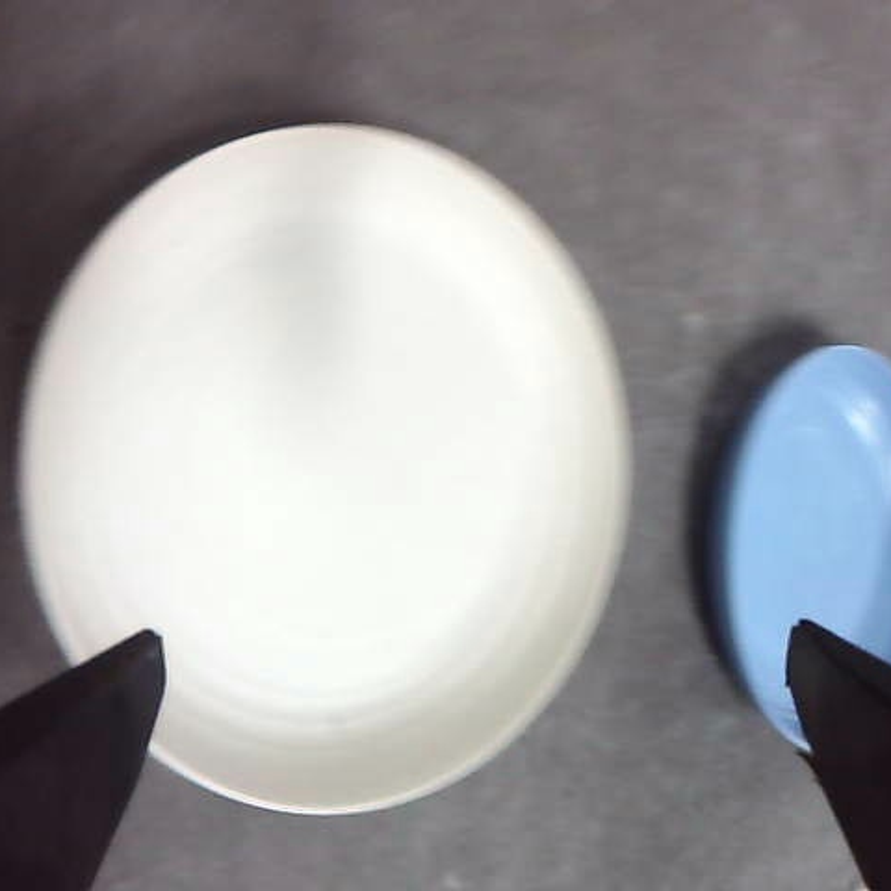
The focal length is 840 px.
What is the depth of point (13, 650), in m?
0.215
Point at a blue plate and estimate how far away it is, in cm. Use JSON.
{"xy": [830, 537], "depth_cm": 44.0}
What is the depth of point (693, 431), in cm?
38.2
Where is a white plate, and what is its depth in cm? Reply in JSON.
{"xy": [323, 453], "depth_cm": 26.8}
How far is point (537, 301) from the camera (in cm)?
31.3
